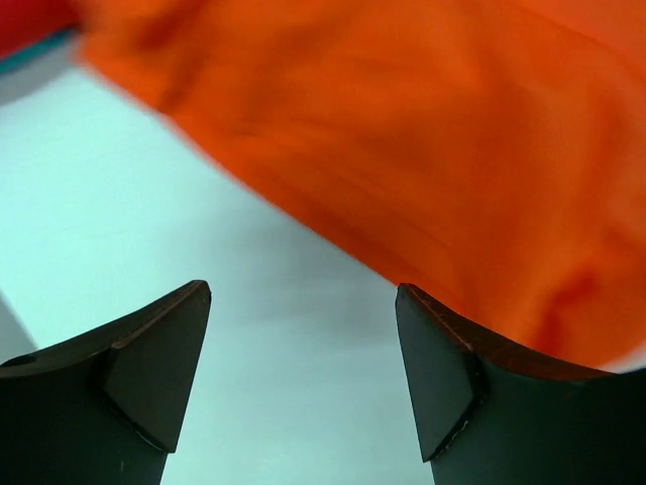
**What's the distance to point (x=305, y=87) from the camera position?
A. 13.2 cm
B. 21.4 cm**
B.

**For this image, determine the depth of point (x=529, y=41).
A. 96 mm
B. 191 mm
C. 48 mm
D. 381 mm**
B.

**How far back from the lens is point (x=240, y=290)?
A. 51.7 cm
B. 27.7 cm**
B.

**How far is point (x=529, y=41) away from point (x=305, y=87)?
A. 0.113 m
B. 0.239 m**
A.

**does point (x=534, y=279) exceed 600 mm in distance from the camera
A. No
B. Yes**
A.

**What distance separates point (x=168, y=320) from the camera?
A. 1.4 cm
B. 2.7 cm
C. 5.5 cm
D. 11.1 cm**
D.

